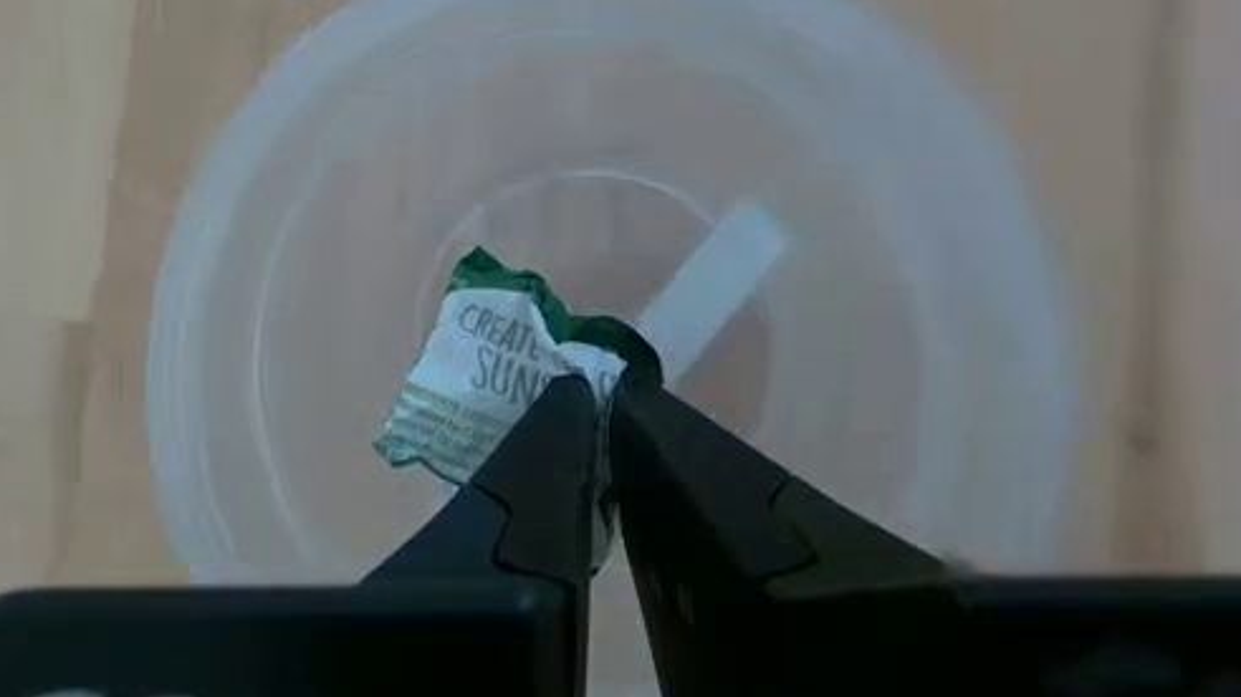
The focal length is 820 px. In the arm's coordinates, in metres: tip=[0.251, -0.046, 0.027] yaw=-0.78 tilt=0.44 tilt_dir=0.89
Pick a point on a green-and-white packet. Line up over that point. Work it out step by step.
Green-and-white packet: at (481, 375)
Where the gripper would land: (587, 384)
Gap right in the picture ≈ -0.016 m
Gap up in the picture ≈ 0.004 m
Picture right, in the arm's axes = (cos(yaw), sin(yaw)) = (cos(-0.78), sin(-0.78)) = (0.711, -0.703)
Picture up, in the arm's axes = (-sin(yaw), cos(yaw)) = (0.703, 0.711)
Move = gap right · picture right + gap up · picture up = -0.016 · (0.711, -0.703) + 0.004 · (0.703, 0.711) = (-0.009, 0.014) m
Target = tip + move = (0.251, -0.046) + (-0.009, 0.014) = (0.242, -0.032) m
Length of the move = √((-0.009)² + 0.014²) = 0.017 m
Already lined up (within 0.02 m)? 0.017 < 0.02, so yes
